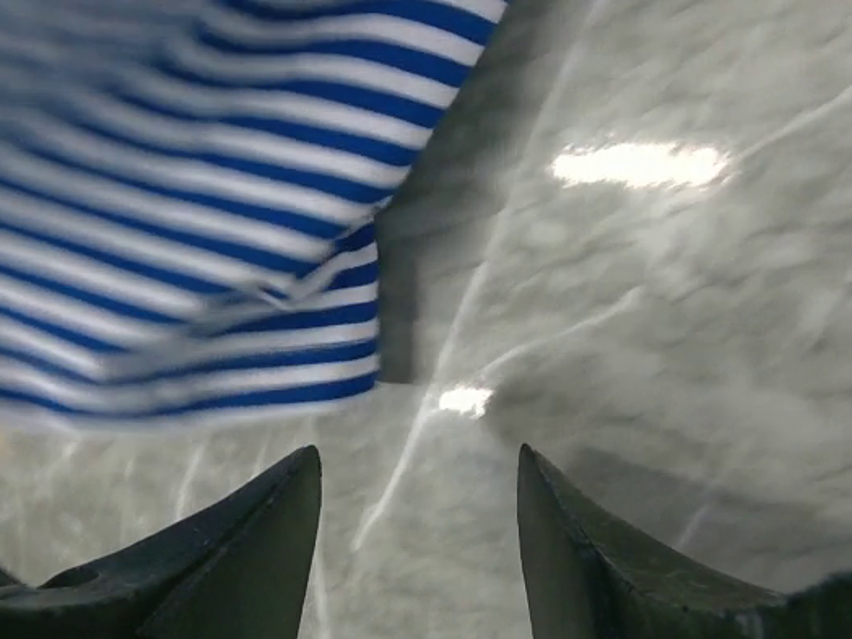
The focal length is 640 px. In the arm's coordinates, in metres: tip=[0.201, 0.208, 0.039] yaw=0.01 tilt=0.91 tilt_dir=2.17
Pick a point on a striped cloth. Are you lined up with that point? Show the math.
Striped cloth: at (150, 182)
Going straight down, the gripper lands at: (484, 441)
Gap right in the image ≈ -0.052 m
Gap up in the image ≈ 0.065 m
Image right, in the arm's axes = (cos(yaw), sin(yaw)) = (cos(0.01), sin(0.01)) = (1.000, 0.010)
Image up, in the arm's axes = (-sin(yaw), cos(yaw)) = (-0.010, 1.000)
Move = gap right * image right + gap up * image up = -0.052 * (1.000, 0.010) + 0.065 * (-0.010, 1.000) = (-0.053, 0.064) m
Goal = tip + move = (0.201, 0.208) + (-0.053, 0.064) = (0.148, 0.272) m
Distance to move = sqrt((-0.053)^2 + 0.064^2) = 0.083 m
Lined up (within 0.02 m)? 0.083 >= 0.02, so no
